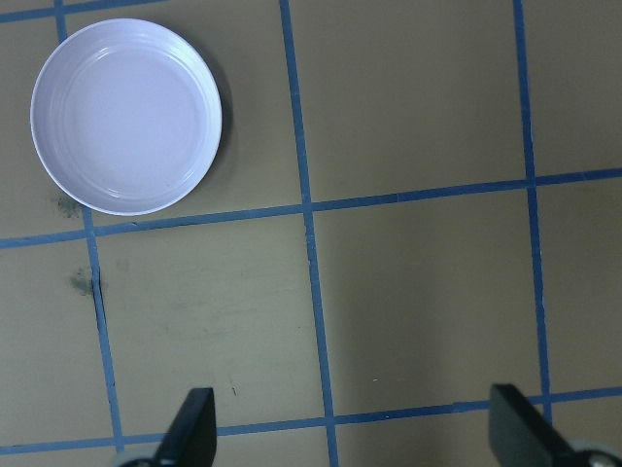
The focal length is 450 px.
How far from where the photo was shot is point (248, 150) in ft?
1.58

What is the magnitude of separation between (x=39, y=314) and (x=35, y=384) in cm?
8.1

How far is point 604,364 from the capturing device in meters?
0.49

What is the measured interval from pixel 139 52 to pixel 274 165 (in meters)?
0.18

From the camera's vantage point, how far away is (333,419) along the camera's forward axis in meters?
0.50

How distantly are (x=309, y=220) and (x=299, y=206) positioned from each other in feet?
0.06

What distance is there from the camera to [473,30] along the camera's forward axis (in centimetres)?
46.7

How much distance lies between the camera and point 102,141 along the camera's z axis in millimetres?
479

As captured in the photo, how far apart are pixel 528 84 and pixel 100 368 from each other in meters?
0.56

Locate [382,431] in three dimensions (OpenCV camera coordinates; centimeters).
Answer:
(7.3, 22.2, 49.7)

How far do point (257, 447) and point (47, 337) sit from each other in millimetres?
264

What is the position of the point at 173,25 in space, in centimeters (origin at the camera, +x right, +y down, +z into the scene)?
(-15.1, -21.6, 47.4)

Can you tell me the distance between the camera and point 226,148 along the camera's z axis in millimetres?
481

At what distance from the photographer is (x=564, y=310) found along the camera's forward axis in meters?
0.48

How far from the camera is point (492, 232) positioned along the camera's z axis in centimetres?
48.1

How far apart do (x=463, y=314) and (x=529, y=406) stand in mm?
374

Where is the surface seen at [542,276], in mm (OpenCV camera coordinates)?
(243, 49, 482)

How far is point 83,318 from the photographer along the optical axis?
49.7cm
